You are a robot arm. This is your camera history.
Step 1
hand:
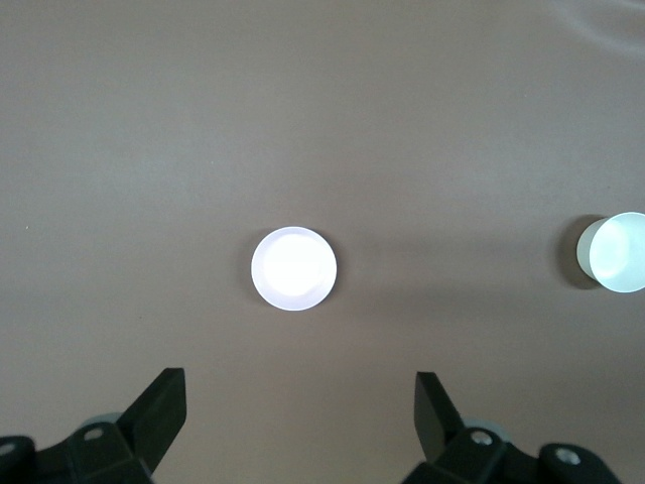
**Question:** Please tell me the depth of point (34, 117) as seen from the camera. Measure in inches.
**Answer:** 21.9

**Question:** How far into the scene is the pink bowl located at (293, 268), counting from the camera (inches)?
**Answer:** 23.0

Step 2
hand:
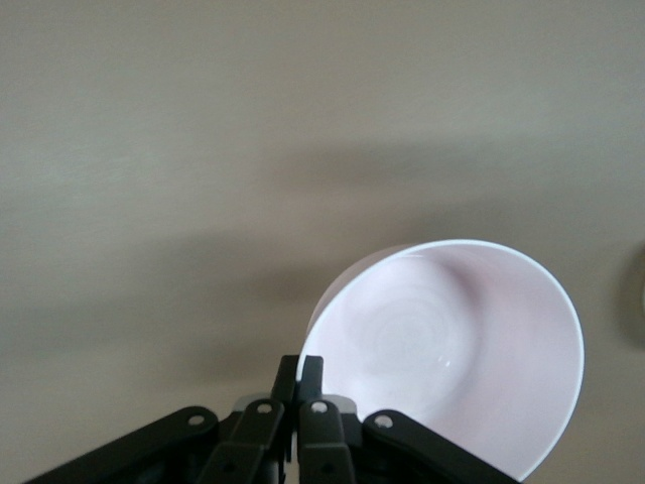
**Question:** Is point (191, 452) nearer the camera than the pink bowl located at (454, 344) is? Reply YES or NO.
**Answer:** YES

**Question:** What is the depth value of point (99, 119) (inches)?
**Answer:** 10.6

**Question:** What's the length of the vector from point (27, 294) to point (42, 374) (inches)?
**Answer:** 2.5

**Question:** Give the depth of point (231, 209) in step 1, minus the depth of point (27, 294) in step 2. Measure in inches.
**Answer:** 11.8

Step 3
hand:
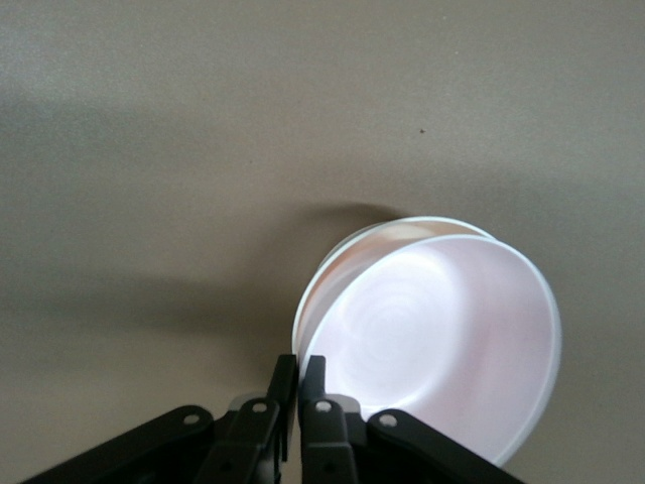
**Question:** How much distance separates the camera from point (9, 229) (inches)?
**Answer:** 7.5

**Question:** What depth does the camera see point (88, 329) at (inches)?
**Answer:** 8.1

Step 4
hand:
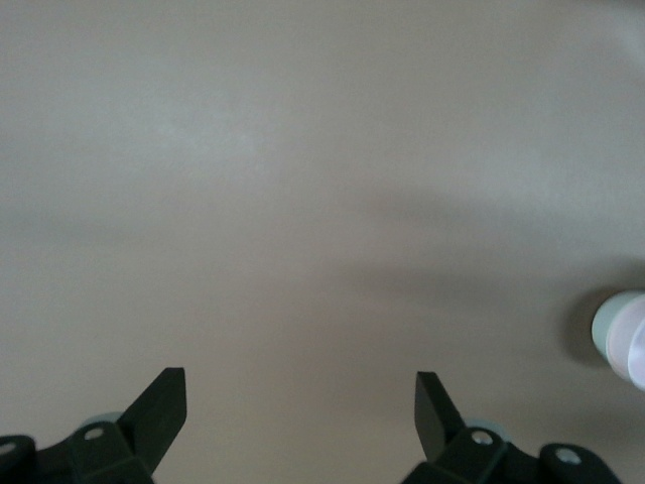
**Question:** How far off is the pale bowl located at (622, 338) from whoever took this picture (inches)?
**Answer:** 18.7

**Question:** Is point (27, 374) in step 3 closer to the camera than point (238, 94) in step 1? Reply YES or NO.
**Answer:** YES

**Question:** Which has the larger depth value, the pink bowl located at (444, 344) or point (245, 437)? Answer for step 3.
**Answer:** pink bowl located at (444, 344)

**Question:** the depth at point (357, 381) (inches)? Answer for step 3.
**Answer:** 7.8

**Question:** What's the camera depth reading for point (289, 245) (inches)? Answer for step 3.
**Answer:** 8.2

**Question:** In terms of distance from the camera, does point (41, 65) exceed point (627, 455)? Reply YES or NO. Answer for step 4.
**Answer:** NO

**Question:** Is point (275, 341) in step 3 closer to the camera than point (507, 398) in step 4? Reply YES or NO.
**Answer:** YES

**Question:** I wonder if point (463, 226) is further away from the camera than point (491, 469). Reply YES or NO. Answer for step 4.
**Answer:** YES

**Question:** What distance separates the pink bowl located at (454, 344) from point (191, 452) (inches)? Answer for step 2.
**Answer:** 5.5

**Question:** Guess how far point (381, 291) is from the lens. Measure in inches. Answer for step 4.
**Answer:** 20.2

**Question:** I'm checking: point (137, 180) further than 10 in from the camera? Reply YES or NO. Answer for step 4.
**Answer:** YES

